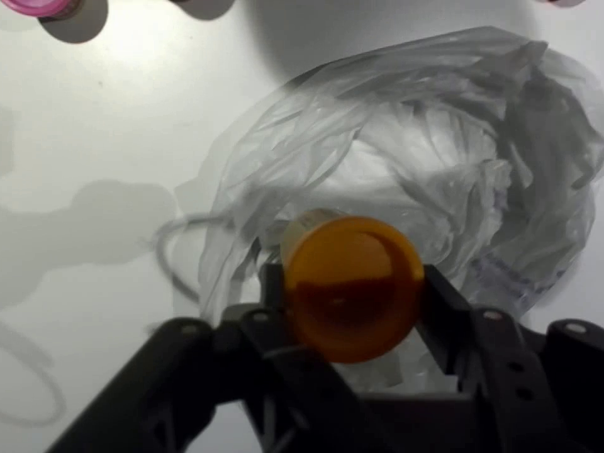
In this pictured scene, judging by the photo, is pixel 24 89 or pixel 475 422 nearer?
pixel 475 422

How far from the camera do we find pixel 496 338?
11.8 centimetres

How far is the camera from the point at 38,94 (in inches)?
13.03

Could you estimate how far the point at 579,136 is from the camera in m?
0.355

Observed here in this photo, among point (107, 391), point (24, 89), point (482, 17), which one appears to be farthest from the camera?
point (482, 17)

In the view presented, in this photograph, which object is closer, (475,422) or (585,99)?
(475,422)

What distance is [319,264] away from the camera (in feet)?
0.516

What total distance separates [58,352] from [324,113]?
301 mm

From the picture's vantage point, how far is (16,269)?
1.183 ft

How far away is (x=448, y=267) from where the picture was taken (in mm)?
404

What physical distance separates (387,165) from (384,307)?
23.5cm

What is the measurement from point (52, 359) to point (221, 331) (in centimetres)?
33.7

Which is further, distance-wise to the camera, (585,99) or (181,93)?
(585,99)

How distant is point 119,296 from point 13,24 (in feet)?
0.723

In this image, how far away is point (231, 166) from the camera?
33.4 centimetres

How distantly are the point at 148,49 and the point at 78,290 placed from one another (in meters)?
0.203

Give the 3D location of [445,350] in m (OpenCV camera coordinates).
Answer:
(0.042, 0.037, 0.141)

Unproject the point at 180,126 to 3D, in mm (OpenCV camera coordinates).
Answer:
(-94, -78, 353)

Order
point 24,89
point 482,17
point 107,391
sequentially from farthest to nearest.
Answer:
1. point 482,17
2. point 24,89
3. point 107,391

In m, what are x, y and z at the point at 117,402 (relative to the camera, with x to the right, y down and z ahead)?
(-0.036, 0.035, 0.088)

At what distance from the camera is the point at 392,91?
323 millimetres

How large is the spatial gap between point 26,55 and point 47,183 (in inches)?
3.71

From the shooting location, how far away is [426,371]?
1.167 feet
